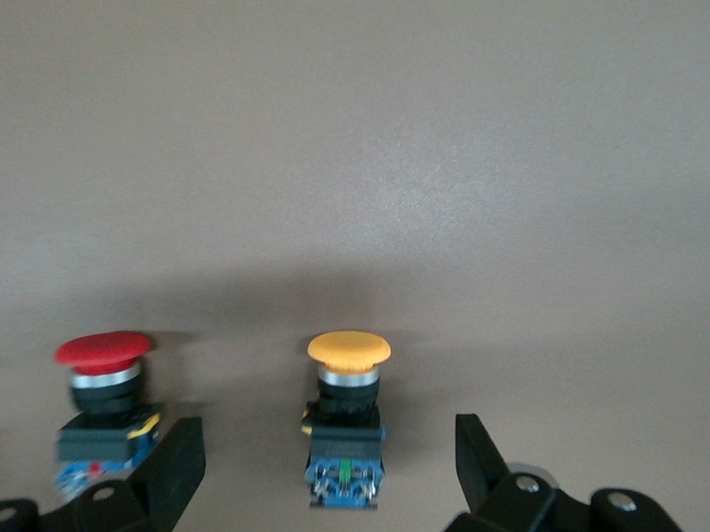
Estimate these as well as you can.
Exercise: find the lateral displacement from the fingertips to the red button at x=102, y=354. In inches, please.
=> 4.2 inches to the left, more or less.
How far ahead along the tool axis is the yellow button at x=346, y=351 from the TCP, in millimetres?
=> 39 millimetres more.
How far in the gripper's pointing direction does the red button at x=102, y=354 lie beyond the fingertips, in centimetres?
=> Roughly 3.6 centimetres ahead of the tips.
